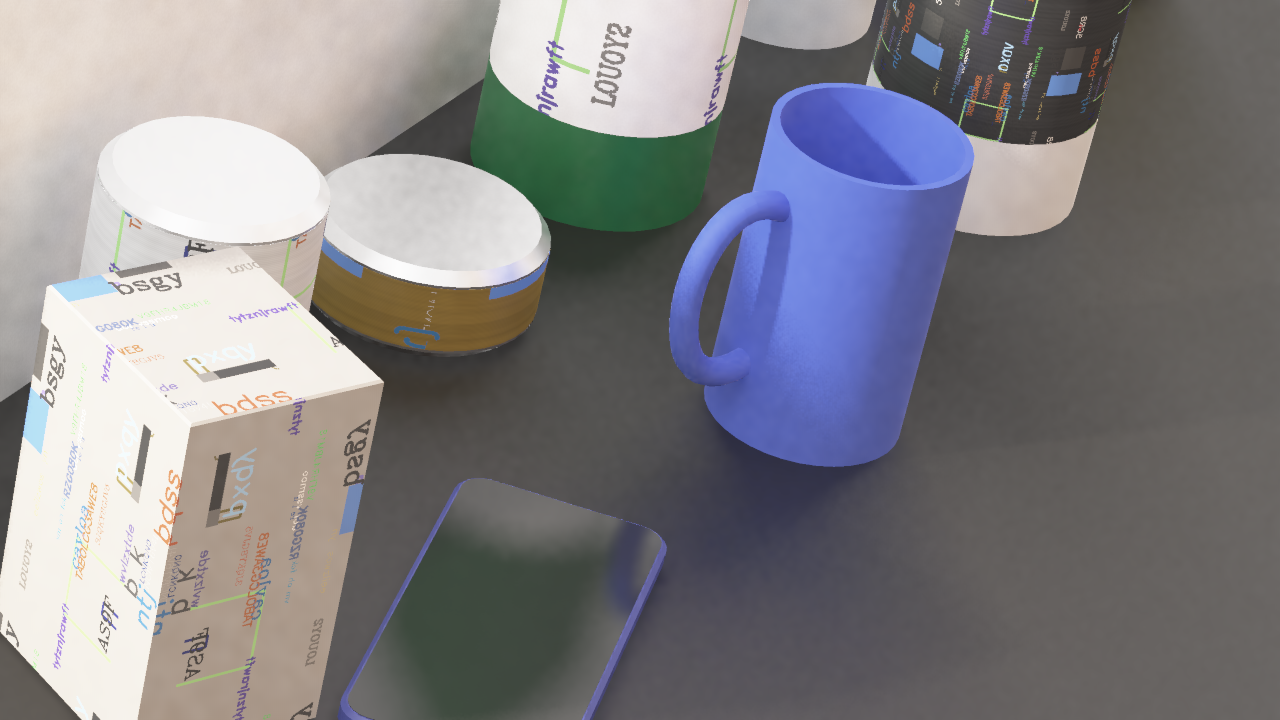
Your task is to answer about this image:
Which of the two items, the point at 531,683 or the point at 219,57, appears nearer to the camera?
the point at 531,683

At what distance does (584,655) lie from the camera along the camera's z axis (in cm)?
154.5

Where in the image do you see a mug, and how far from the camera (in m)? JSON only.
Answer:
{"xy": [827, 274], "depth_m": 1.643}

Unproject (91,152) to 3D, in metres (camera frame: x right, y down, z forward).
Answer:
(-0.178, -0.067, 1.598)

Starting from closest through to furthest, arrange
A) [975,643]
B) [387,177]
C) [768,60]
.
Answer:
[975,643] < [387,177] < [768,60]

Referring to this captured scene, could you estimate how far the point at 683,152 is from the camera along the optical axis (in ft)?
5.853

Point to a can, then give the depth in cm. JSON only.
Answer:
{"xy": [429, 256], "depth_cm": 167.9}

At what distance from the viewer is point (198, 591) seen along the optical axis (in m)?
1.438

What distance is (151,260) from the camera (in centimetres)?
152.8

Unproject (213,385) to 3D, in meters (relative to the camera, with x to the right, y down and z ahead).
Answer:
(-0.123, 0.007, 1.417)

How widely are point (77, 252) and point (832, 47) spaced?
0.426m

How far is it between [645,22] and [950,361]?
6.41 inches

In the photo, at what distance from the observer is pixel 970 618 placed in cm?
162.1

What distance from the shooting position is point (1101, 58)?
71.67 inches

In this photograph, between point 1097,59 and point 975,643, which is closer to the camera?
point 975,643

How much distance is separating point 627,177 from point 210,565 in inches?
15.14

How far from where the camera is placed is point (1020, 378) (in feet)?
5.770

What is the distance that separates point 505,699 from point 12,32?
25.5cm

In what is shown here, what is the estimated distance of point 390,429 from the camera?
1.648 metres
